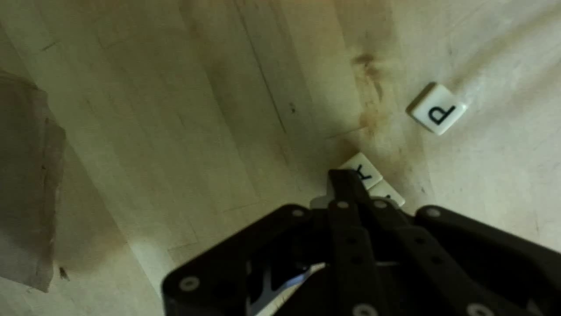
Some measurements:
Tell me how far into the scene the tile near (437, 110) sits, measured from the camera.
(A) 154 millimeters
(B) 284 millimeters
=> A
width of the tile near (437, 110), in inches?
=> 0.8 inches.
